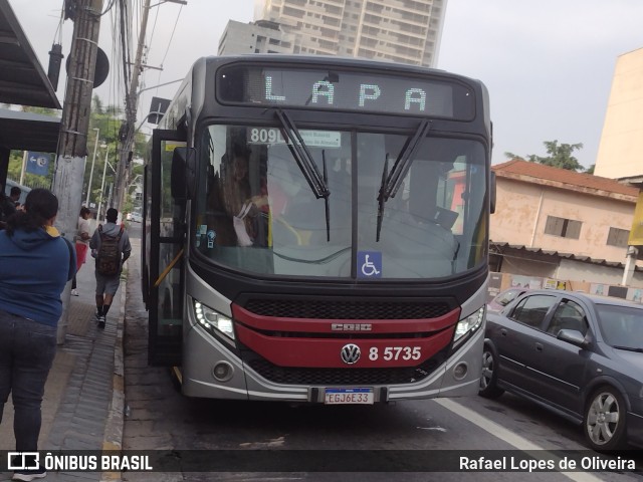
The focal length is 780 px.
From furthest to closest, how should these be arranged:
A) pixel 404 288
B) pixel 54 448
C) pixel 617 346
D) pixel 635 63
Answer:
pixel 635 63
pixel 617 346
pixel 404 288
pixel 54 448

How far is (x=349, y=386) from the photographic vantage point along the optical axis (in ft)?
21.5

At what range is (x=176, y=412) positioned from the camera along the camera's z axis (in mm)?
7773

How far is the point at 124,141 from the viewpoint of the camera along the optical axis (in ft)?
107

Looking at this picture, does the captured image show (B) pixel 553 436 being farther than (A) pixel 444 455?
Yes

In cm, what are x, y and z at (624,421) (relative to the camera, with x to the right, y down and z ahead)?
(272, 162, 705)

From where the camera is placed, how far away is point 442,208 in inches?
271

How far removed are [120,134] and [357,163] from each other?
27.1 m

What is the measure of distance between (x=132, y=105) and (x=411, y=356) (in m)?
26.8

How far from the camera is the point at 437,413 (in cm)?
833

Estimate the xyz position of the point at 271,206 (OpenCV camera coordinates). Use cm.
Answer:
(-42, -29, 657)

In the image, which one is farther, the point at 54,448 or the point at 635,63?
the point at 635,63

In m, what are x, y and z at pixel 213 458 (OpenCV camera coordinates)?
(-0.86, 1.73, 6.23)

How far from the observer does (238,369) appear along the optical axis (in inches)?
254

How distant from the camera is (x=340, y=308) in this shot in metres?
6.44

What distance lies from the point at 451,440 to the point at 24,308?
411 cm

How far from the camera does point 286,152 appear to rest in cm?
666

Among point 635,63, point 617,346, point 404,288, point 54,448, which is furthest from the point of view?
point 635,63

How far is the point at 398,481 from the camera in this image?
19.0ft

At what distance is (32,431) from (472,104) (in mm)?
4649

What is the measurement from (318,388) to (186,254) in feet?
5.31

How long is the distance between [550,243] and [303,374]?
34.7 metres
